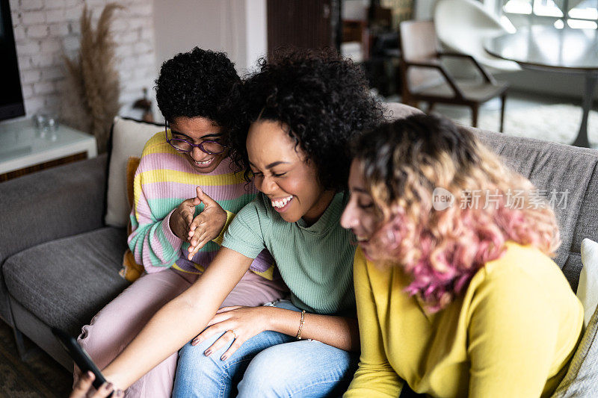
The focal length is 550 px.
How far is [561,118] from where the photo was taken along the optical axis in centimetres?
464

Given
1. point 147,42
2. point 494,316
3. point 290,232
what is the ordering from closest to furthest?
point 494,316, point 290,232, point 147,42

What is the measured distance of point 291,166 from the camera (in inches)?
45.7

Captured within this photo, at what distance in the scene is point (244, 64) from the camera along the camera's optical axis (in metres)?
3.46

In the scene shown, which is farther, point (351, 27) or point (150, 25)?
point (351, 27)

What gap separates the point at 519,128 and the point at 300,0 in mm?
2094

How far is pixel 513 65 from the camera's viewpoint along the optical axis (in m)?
4.39

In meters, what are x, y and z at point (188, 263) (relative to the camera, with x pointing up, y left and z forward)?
(-0.19, 0.33, 1.65)

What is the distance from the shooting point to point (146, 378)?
50.9 inches

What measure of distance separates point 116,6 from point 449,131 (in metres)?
2.68

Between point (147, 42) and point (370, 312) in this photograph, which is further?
point (147, 42)

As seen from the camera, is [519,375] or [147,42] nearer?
[519,375]

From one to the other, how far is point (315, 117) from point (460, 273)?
430 millimetres

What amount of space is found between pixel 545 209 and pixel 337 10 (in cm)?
281

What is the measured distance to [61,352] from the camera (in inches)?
66.1

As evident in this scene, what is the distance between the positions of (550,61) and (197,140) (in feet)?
7.89

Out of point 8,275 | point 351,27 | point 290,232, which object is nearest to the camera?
point 290,232

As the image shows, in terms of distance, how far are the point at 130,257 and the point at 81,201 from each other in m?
0.42

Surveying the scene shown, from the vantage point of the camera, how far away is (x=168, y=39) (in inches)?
142

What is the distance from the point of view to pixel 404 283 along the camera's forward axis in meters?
1.07

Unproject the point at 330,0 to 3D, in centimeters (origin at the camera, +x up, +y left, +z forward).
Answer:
(124, -19, 345)

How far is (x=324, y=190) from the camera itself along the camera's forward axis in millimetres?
1262

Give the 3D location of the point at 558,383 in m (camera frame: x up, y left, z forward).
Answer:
(-0.35, -0.50, 1.06)
